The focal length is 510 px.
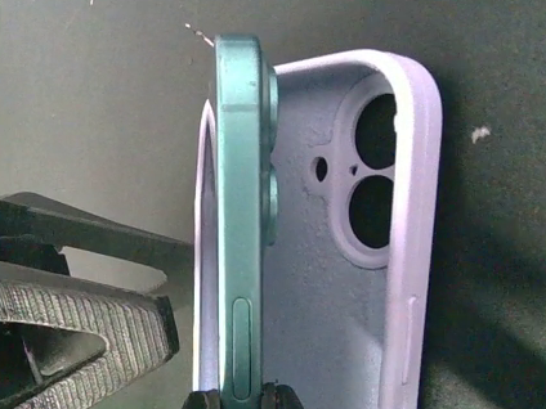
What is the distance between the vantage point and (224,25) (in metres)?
0.161

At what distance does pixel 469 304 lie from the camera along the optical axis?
10.1cm

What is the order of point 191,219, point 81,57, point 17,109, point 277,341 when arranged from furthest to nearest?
point 17,109 → point 81,57 → point 191,219 → point 277,341

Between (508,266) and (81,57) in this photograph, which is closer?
(508,266)

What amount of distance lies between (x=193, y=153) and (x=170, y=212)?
0.028m

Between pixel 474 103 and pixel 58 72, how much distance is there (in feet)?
0.839

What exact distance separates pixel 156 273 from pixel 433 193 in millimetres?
130

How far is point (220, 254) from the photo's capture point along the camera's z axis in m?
0.083

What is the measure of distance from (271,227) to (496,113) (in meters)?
0.047

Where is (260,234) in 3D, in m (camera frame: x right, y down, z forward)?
(-0.002, 0.005, 0.083)

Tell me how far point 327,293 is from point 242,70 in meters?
0.067

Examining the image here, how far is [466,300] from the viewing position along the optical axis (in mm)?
101

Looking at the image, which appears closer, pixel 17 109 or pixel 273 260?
pixel 273 260

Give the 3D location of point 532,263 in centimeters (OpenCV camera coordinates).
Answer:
(4.6, 1.1, 9.2)

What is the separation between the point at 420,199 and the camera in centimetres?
9.8

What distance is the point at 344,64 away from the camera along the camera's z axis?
4.59 inches

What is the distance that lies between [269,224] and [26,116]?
1.042 feet

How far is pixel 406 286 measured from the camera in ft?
0.323

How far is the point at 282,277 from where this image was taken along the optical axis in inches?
5.58

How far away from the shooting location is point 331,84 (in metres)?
0.125

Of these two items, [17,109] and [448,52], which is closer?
[448,52]

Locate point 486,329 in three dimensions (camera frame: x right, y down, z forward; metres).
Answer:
(0.041, 0.024, 0.099)

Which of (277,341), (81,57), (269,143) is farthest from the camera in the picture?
(81,57)
